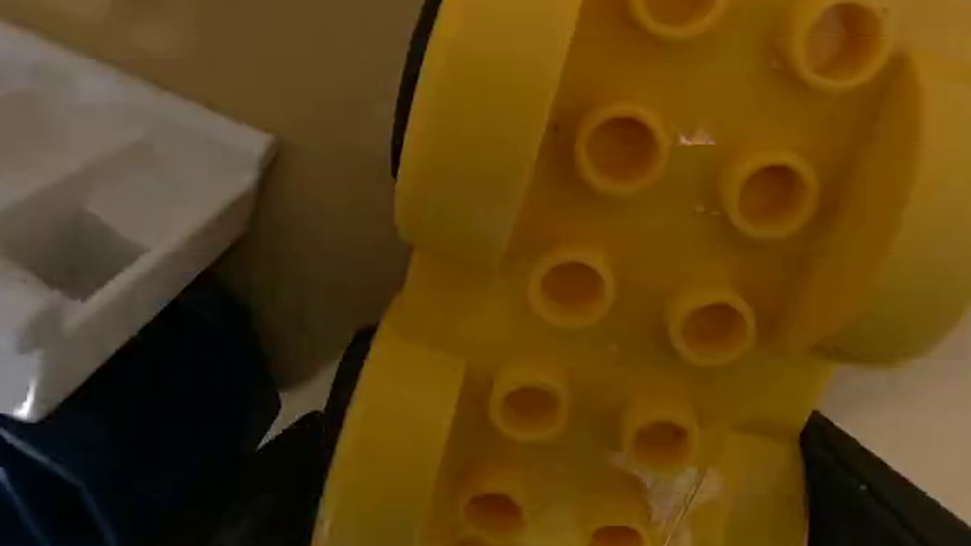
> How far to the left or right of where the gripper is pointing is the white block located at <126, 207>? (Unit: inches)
For the white block located at <126, 207>: 1.9 in to the left.
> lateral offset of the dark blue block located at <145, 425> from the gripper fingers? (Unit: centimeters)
That's 4.7 cm to the left.
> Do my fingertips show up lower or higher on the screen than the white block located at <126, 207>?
In the shot, the fingertips appear lower than the white block located at <126, 207>.
